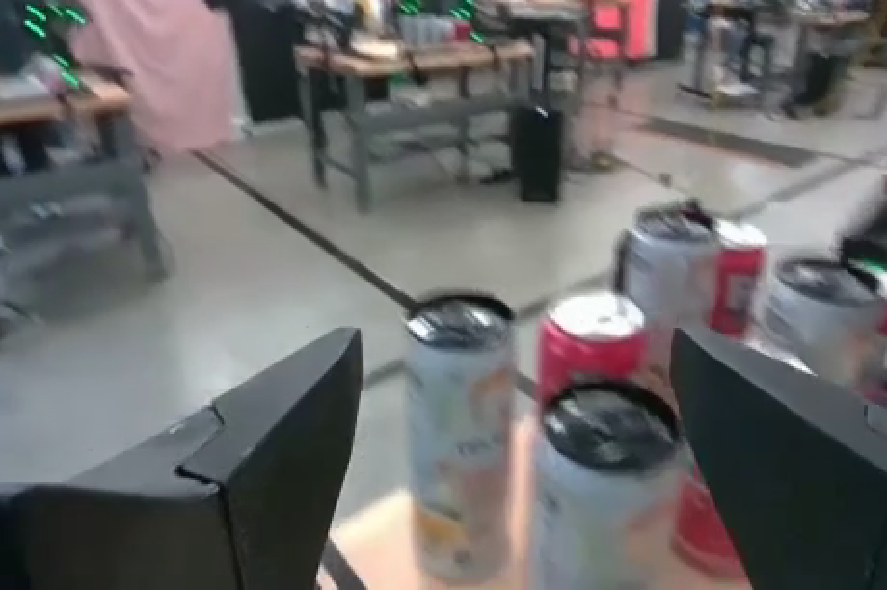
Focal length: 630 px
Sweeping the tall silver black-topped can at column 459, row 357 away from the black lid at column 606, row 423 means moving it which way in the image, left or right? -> left
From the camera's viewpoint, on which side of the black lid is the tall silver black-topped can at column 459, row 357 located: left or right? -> left
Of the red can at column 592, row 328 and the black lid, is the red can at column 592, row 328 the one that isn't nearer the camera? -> yes
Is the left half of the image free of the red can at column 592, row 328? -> yes
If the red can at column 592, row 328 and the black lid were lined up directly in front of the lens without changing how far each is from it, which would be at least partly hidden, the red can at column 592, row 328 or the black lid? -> the red can
